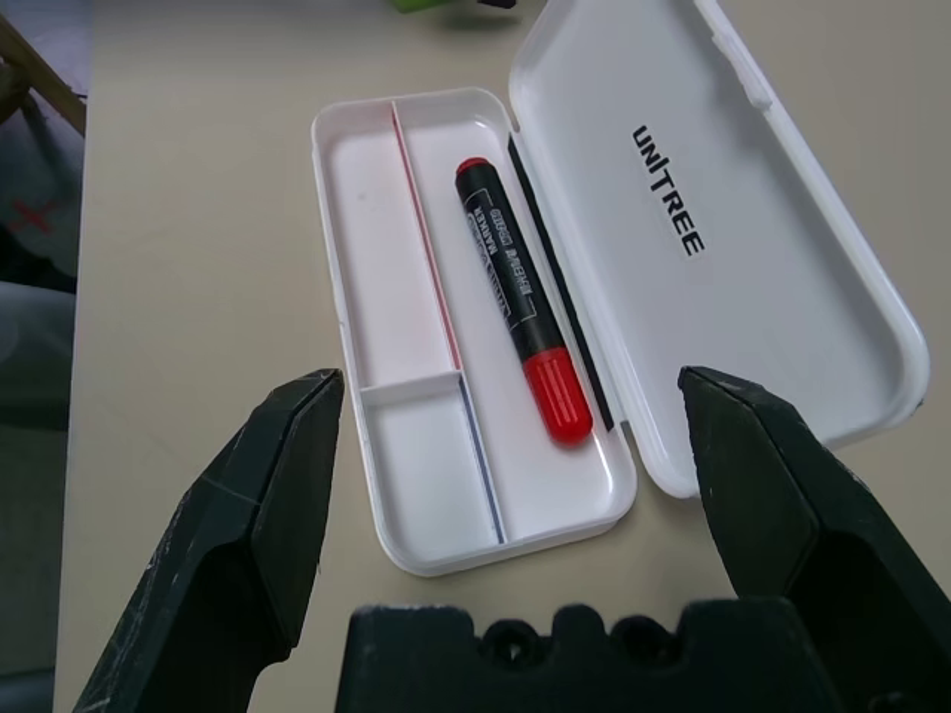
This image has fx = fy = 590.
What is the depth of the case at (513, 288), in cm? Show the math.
Real span ≈ 15.8 cm
Edges: (343, 350), (824, 176)
Apparent span = √((824 − 343)² + (350 − 176)²) = 512 px
Distance = focal length × real span ÷ apparent span = 590 × 15.8 ÷ 512 = 18.2 cm
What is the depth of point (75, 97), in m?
1.00
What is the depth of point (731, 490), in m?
0.10
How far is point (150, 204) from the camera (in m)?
0.24
